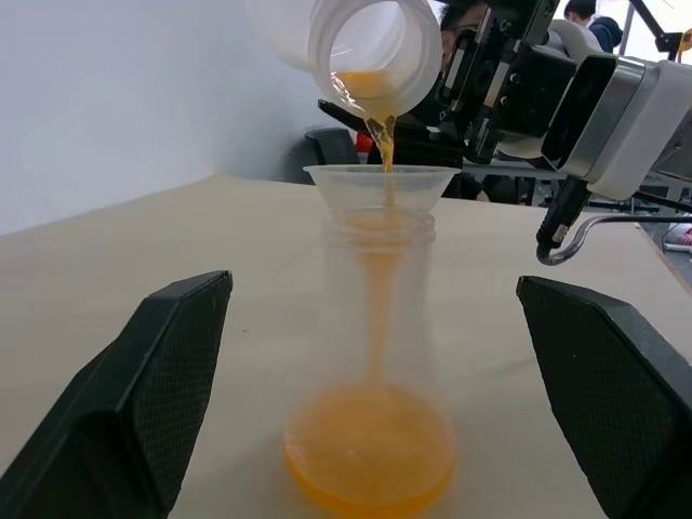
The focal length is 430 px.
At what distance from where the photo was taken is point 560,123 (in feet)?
0.580

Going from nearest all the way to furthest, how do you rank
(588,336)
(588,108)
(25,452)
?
(25,452), (588,336), (588,108)

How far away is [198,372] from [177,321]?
13 mm

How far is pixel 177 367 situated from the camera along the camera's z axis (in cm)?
6.9

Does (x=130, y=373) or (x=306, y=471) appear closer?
(x=130, y=373)

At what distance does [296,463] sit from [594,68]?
8.77 inches

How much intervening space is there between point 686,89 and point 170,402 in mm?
188

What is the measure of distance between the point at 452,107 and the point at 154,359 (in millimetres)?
191

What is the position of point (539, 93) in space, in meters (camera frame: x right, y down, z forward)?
(0.081, -0.071, 0.178)

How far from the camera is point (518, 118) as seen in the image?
185mm

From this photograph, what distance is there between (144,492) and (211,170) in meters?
0.860

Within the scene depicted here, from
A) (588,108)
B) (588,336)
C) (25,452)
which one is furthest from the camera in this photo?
(588,108)

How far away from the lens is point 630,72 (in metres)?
0.154

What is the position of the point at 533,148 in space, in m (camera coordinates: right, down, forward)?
(0.084, -0.051, 0.190)

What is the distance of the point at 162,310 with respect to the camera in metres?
0.071

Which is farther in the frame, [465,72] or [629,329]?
[465,72]

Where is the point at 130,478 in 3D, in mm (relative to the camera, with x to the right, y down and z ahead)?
(-31, 32, 61)

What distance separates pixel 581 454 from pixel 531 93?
0.499ft

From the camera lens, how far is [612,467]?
0.068 m

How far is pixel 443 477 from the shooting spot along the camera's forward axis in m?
0.213

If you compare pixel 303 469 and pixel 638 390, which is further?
pixel 303 469

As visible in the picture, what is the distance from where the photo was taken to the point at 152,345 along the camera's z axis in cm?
6.4

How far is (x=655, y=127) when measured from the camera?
0.507 ft
